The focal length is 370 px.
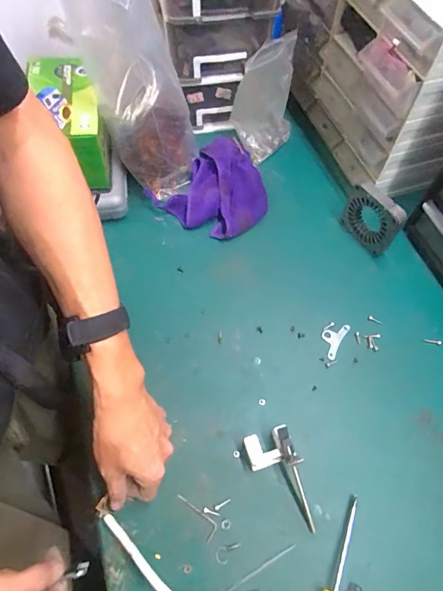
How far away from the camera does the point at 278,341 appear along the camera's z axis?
1.726 ft

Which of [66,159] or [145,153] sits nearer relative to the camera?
[66,159]

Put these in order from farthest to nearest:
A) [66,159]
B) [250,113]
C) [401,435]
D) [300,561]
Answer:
1. [250,113]
2. [401,435]
3. [300,561]
4. [66,159]

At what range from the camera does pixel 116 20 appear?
0.543 meters

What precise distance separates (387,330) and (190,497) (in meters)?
0.347

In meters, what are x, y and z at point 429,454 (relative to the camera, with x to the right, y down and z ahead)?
(0.260, 0.199, 0.449)

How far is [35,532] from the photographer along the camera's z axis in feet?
1.504

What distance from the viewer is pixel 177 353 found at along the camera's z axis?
0.518 metres

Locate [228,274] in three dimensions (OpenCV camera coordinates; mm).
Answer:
(11, -33, 581)

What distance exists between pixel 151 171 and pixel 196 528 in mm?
507

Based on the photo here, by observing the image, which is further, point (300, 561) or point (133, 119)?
point (133, 119)

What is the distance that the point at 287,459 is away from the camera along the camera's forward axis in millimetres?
418

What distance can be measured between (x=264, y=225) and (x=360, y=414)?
0.343 m

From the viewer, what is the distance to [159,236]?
1.993ft

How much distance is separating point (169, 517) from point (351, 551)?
20.8cm

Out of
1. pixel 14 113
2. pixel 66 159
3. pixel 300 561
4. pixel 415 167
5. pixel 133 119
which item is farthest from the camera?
pixel 415 167

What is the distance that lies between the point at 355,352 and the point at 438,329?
131 millimetres

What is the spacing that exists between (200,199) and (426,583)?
1.920 ft

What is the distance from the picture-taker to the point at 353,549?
15.92 inches

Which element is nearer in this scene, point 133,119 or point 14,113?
point 14,113

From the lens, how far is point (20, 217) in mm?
310

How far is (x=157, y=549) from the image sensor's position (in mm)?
406

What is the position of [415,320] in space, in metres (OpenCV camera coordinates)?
(0.286, 0.036, 0.537)
